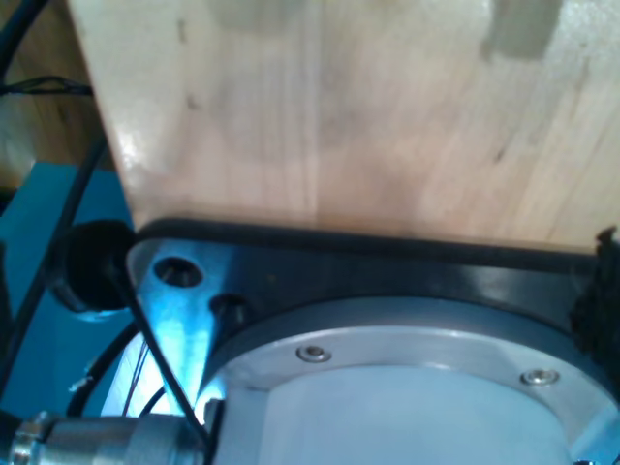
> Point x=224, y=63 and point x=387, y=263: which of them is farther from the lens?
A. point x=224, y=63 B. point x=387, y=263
B.
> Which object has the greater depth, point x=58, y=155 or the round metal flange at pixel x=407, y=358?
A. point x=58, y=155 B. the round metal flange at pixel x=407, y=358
A.
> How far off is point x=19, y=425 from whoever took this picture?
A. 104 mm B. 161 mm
B.
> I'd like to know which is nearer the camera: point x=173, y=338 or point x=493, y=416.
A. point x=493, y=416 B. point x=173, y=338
A.
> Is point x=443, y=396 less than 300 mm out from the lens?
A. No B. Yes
B.
